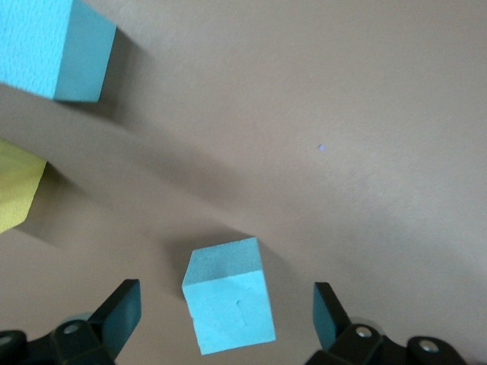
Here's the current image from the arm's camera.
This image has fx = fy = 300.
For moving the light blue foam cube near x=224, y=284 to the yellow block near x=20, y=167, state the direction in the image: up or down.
up

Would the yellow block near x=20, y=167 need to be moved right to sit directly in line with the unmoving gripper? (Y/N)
Y

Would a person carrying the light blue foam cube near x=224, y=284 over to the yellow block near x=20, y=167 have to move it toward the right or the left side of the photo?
left

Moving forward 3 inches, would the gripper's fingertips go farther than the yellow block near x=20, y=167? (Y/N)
Y

